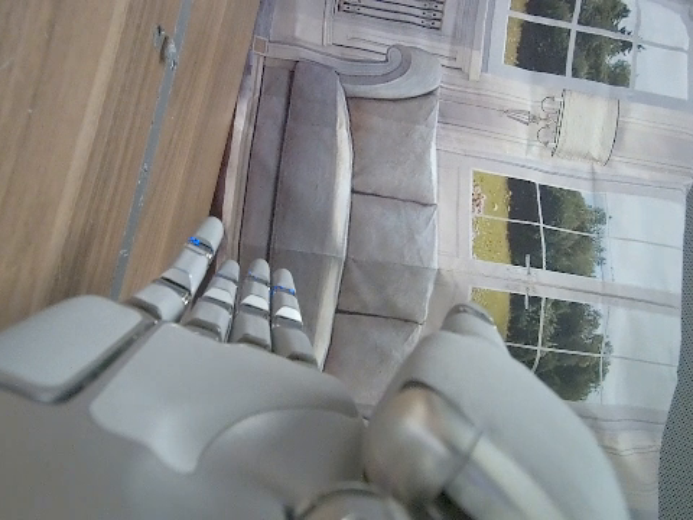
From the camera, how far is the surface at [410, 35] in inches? 23.0
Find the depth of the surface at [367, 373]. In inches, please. 21.4
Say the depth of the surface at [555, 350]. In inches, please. 22.5
